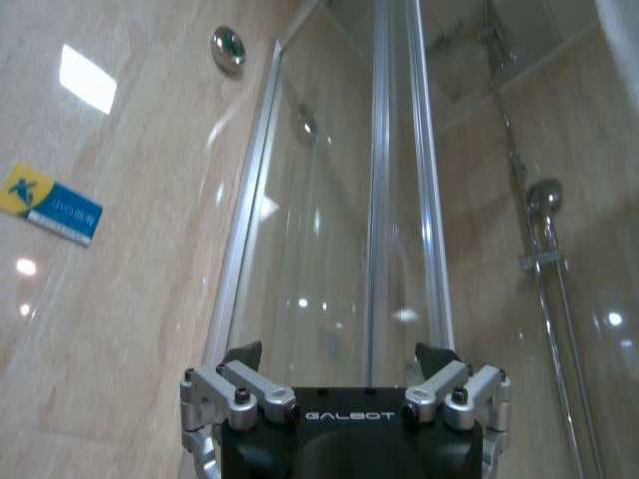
[request] Estimate depth: the surface at (x=390, y=156). Answer in meters.
[reply] Approximately 0.434 meters
[request] From the camera's point of view, is the surface at (x=105, y=437) more than 1 meter away? (Y/N)
[reply] N
[request] Report the depth value at the surface at (x=582, y=396). Answer in meters.
[reply] Approximately 0.823 meters
[request] Now determine: the surface at (x=216, y=258) or the surface at (x=216, y=90), which is farther from the camera?
[reply] The surface at (x=216, y=90)
[request] If I'm looking through this camera, how far away is the surface at (x=535, y=258), in meters?
[reply] Approximately 1.000 meters
[request] Tell me the distance from the camera to the surface at (x=582, y=344). Answer in meters.
[reply] Approximately 0.873 meters
